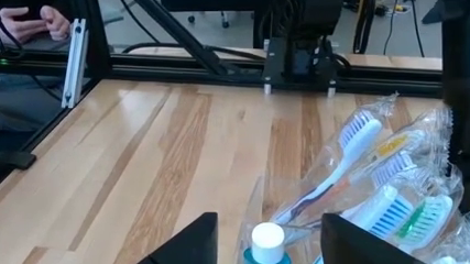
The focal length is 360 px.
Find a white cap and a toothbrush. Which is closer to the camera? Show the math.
White cap: at (269, 232), depth ≈ 24.5 cm
Toothbrush: at (361, 130), depth ≈ 20.8 cm
Compare the depths: 20.8 < 24.5
Closer: toothbrush
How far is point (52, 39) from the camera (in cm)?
104.7
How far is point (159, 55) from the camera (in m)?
0.673
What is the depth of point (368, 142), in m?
0.208
